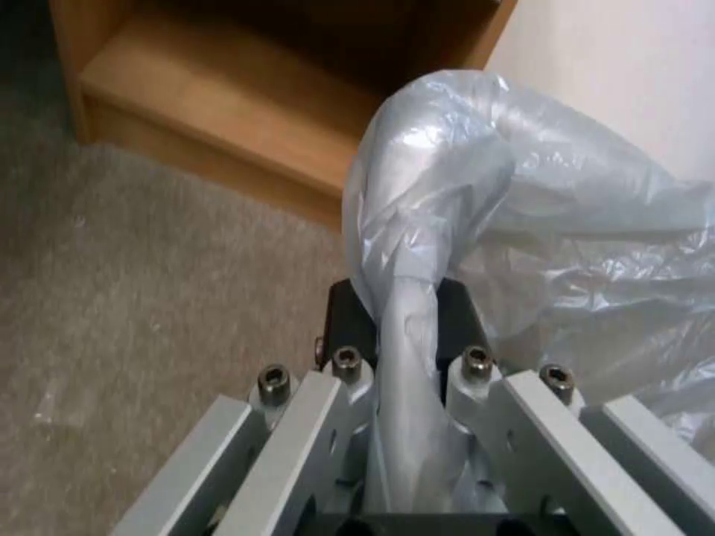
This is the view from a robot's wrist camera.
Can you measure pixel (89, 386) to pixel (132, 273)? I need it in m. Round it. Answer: 0.09 m
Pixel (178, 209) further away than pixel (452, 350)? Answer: yes
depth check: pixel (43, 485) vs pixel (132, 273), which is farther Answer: pixel (132, 273)
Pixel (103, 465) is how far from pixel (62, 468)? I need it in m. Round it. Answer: 0.03 m
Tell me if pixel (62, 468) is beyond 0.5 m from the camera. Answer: no
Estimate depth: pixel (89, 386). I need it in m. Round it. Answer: 0.31 m
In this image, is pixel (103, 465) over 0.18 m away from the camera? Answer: yes
